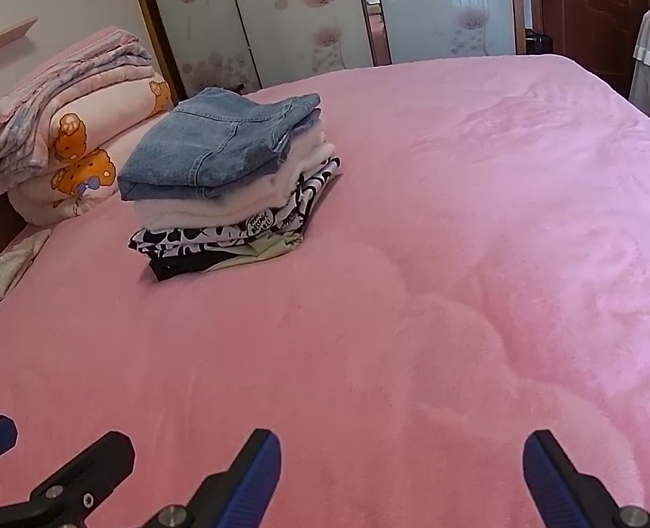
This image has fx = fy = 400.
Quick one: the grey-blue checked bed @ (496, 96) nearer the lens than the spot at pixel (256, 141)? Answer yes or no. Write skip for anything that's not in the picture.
skip
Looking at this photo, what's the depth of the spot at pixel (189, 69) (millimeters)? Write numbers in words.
Two thousand three hundred twelve millimetres
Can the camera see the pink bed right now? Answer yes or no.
Yes
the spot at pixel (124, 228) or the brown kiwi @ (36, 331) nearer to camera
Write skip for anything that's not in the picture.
skip
